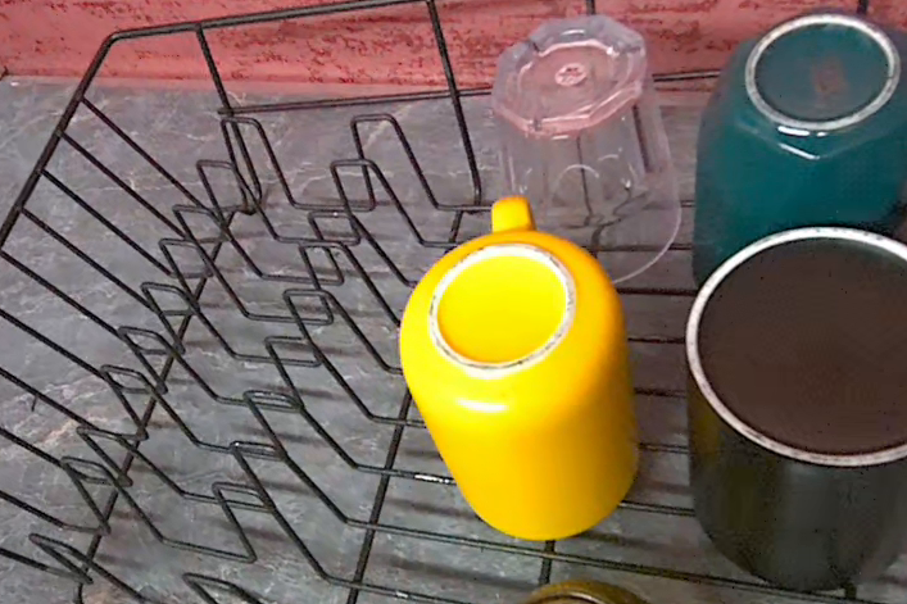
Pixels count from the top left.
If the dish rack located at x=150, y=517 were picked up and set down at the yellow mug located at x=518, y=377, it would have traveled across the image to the right.
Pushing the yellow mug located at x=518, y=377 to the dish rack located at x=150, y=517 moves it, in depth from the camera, farther
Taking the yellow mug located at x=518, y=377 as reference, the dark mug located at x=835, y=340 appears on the right side in the photo.
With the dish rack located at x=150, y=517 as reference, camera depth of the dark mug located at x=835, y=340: closer.
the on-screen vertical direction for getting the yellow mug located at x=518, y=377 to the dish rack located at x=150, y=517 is down
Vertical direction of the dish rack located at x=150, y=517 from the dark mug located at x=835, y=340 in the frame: down
